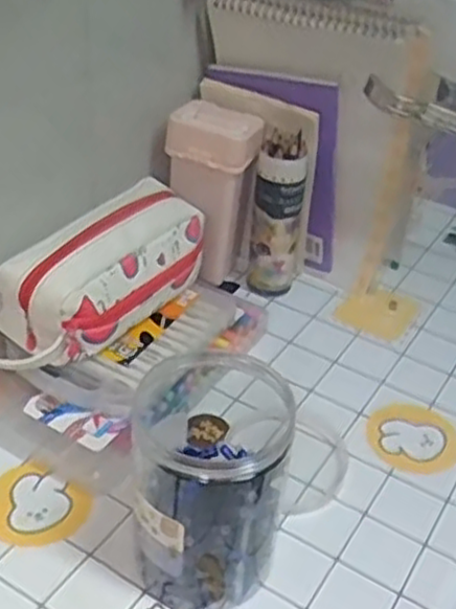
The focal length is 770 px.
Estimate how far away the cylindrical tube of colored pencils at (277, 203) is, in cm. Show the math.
Edges: (284, 134), (271, 296)
True span ~ 16.3 cm
Span in pixels = sqrt((284 - 271)**2 + (296 - 134)**2) = 163 px
Depth = focal length * true span / span in pixels = 770 * 16.3 / 163 = 77.0 cm
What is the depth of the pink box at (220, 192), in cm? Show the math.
Edges: (238, 111), (201, 278)
True span ~ 17.3 cm
Span in pixels = sqrt((238 - 201)**2 + (278 - 111)**2) = 171 px
Depth = focal length * true span / span in pixels = 770 * 17.3 / 171 = 77.9 cm
